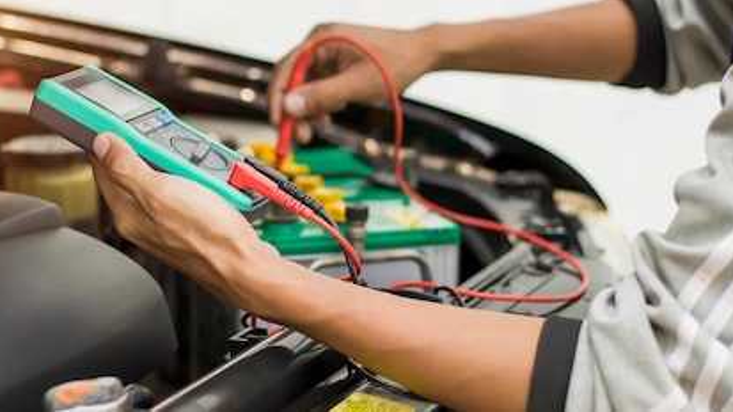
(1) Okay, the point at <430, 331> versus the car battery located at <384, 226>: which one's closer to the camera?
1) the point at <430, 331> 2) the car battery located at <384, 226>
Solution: 1
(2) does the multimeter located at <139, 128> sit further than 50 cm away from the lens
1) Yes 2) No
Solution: 1
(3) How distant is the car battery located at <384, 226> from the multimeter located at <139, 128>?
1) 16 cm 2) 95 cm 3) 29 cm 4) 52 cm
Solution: 3
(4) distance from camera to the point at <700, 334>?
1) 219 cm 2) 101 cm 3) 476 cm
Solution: 2
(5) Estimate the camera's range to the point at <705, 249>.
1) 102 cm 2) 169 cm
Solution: 1
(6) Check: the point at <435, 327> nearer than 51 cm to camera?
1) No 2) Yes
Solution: 1
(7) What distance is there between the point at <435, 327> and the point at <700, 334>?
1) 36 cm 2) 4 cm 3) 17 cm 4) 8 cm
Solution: 3
